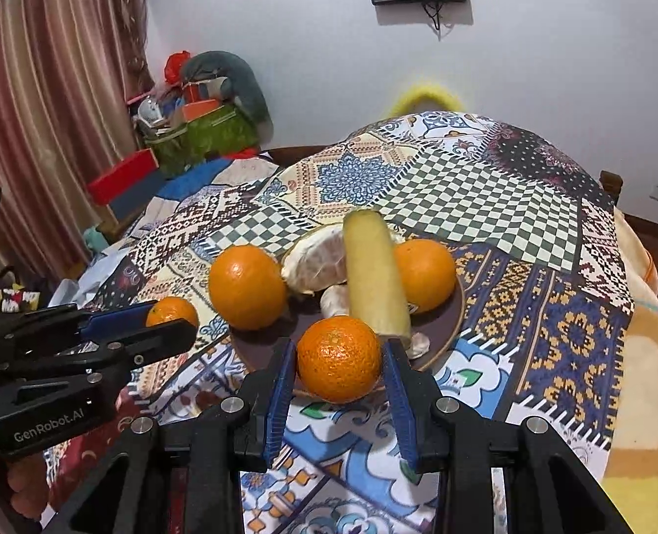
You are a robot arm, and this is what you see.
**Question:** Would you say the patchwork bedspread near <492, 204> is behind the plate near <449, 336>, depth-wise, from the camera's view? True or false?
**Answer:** True

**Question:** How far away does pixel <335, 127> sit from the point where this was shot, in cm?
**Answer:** The depth is 146.2 cm.

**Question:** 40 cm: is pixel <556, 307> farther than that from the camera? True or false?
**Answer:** False

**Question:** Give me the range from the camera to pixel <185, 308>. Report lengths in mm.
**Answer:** The depth is 157 mm.

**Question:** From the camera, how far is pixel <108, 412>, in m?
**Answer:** The depth is 0.078 m.

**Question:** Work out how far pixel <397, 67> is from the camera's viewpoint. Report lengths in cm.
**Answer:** 111.4 cm or so.

